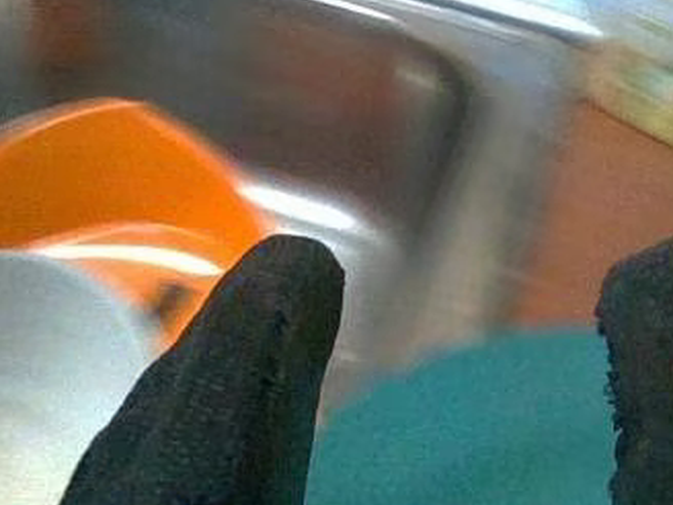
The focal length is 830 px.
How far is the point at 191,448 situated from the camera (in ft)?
0.217

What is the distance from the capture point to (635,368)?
87 millimetres

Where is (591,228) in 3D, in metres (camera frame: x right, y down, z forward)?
(0.107, -0.010, 0.336)

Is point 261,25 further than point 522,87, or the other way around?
point 261,25

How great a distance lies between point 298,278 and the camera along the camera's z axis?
0.303ft

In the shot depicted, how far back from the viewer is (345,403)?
0.671 ft

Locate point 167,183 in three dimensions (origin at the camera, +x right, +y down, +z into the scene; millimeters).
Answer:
(-92, -38, 459)

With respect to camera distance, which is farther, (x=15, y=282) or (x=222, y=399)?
(x=15, y=282)

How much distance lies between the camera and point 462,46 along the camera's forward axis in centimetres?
44.4

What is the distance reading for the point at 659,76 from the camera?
384 millimetres

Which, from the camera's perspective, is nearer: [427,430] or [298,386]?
[298,386]

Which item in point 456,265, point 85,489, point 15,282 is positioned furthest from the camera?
point 15,282

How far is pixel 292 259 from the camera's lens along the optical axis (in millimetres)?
96

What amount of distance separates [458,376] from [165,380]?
15.2cm

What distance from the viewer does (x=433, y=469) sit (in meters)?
0.203

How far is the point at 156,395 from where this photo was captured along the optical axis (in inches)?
2.86

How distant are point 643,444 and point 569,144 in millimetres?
325

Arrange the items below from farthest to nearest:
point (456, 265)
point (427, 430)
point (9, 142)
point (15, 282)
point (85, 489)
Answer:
1. point (9, 142)
2. point (15, 282)
3. point (456, 265)
4. point (427, 430)
5. point (85, 489)

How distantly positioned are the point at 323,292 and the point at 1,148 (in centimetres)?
39.7

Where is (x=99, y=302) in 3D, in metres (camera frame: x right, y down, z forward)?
(-0.102, 0.021, 0.371)

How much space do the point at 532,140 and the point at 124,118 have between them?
222 mm

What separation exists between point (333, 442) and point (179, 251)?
10.80 inches

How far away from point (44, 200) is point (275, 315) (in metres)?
0.408
